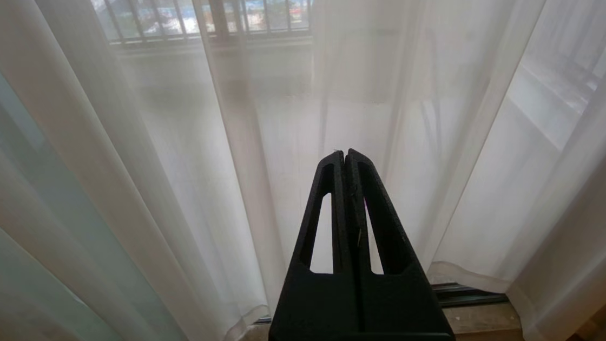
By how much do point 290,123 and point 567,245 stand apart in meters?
0.828

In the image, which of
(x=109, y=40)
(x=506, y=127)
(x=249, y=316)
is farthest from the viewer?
(x=249, y=316)

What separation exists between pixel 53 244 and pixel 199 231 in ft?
0.786

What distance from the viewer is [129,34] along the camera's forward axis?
0.460m

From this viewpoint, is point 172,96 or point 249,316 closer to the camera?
point 172,96

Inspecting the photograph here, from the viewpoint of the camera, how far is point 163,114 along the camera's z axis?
534 millimetres

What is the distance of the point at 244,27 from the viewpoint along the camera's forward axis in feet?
1.528

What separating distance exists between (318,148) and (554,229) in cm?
72.5

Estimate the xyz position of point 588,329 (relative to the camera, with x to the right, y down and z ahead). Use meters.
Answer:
(0.854, 0.476, 0.981)

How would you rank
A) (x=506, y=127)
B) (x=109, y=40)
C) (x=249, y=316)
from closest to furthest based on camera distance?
(x=109, y=40) < (x=506, y=127) < (x=249, y=316)

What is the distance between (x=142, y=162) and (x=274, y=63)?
27.0 cm

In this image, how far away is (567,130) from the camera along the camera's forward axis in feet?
2.233

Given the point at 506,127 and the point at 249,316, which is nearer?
the point at 506,127

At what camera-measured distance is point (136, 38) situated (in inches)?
18.23

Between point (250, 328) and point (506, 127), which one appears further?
point (250, 328)

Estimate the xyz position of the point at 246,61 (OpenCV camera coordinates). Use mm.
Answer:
(-79, -152, 494)

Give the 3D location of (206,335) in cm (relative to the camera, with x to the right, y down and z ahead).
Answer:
(-23.7, 40.5, 85.0)

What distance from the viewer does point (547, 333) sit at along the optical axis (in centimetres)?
92.0

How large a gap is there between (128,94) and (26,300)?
16.65 inches

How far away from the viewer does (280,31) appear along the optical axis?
1.552 ft

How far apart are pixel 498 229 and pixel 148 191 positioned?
81.0 cm

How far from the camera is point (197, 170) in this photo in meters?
0.610

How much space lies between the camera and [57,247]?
1.942ft
